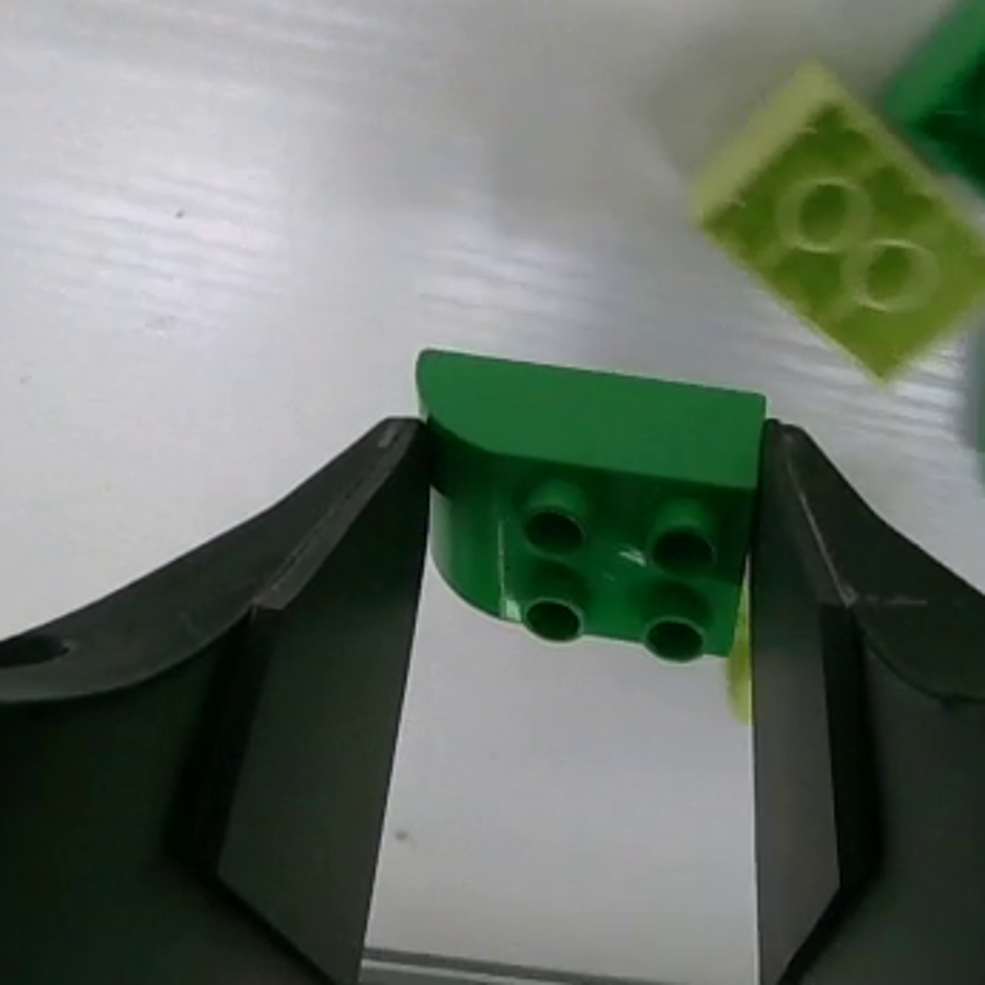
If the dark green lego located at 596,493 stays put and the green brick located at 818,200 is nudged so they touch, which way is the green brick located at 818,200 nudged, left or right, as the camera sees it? left
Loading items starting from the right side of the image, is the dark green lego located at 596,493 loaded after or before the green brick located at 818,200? after
